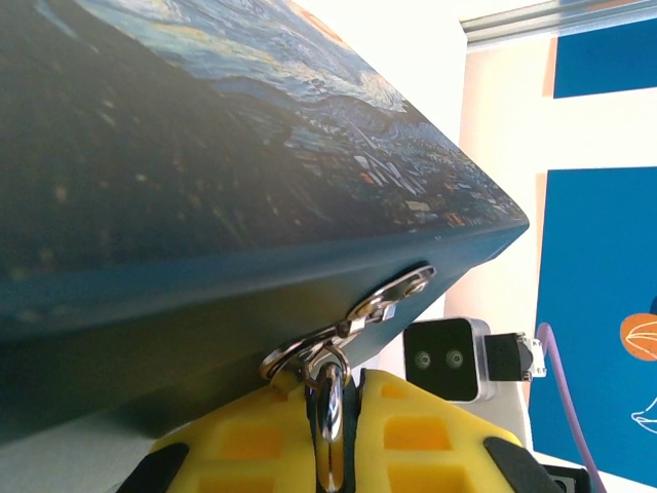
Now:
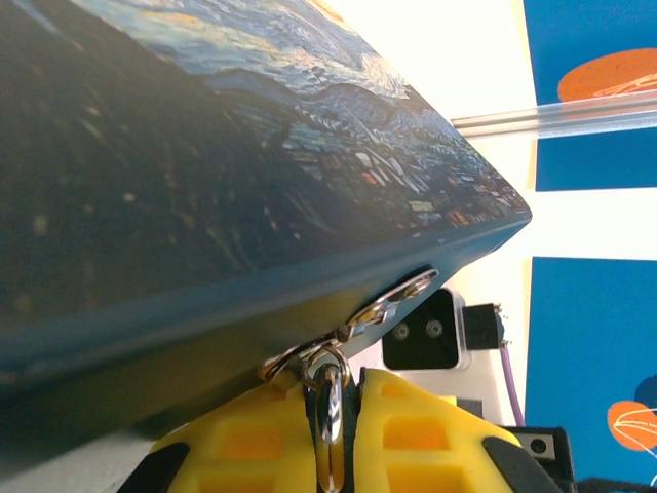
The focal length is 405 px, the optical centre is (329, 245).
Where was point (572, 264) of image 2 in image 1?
[591, 176]
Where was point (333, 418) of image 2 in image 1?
moved
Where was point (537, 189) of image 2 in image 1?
[555, 96]
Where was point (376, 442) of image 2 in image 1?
on the gripper
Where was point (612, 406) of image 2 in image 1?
[626, 319]
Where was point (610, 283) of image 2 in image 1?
[631, 194]
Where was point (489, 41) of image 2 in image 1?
out of view
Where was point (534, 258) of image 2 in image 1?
[549, 172]
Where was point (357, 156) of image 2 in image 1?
moved
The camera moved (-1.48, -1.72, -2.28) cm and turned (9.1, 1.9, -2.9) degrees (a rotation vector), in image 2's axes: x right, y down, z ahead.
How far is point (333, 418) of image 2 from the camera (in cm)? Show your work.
Match in image 1: it moved, so can't triangulate
Depth by eye: about 6.8 cm
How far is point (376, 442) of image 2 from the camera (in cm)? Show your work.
Match in image 1: it moves with the camera, so can't triangulate
Depth by eye: about 6.2 cm
